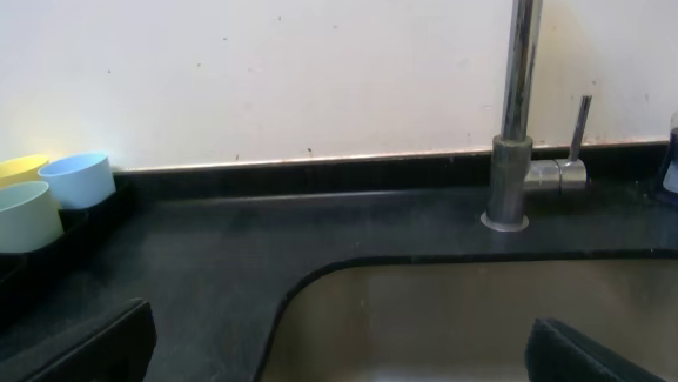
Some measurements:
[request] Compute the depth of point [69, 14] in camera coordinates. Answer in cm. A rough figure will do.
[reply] It's 45 centimeters away.
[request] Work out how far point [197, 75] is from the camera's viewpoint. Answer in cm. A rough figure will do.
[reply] It's about 47 centimeters away.
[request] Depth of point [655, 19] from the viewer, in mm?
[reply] It's about 407 millimeters away.
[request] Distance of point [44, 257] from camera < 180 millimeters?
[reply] No
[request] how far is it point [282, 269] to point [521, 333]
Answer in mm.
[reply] It comes to 232 millimeters.
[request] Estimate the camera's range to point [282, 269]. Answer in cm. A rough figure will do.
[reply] Point [282, 269] sits about 38 centimeters away.
